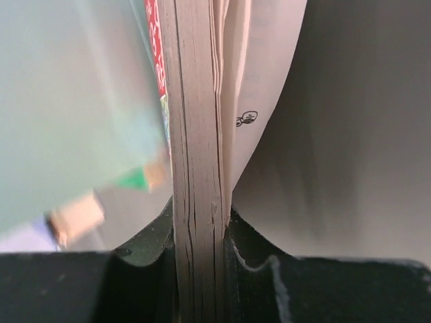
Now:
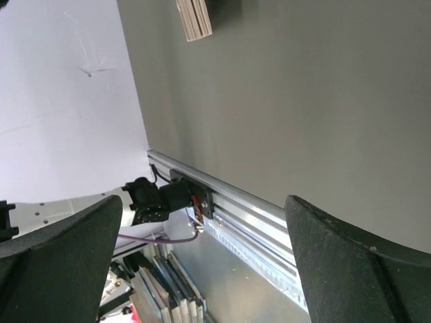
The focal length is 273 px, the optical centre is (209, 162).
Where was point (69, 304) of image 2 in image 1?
on the gripper
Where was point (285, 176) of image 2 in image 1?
out of view
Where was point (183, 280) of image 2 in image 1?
out of view
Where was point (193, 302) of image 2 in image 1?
out of view
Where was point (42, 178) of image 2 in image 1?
out of view
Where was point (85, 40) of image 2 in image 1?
out of view
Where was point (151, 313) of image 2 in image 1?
out of view
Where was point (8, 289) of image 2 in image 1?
on the gripper
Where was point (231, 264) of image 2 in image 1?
out of view
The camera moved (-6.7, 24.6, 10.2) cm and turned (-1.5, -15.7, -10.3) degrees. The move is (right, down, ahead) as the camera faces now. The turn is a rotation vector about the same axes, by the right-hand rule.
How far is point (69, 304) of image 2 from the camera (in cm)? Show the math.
Same point in image 1: it moves with the camera, so can't triangulate
Depth: about 9.2 cm
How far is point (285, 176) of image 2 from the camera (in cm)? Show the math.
Same point in image 1: out of view, so can't triangulate
Depth: about 33.8 cm
